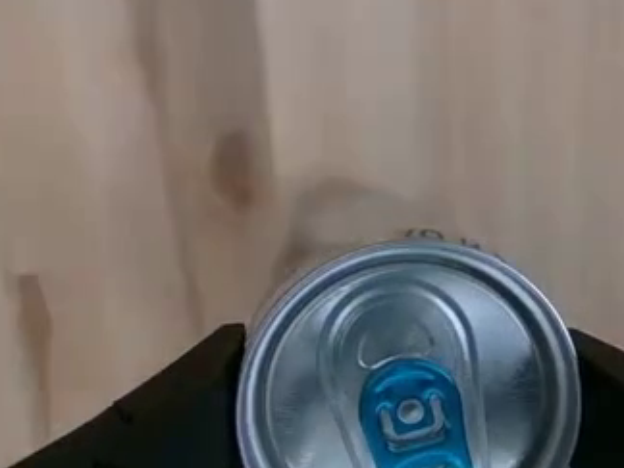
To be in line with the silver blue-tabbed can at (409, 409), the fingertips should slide 0.3 cm left.
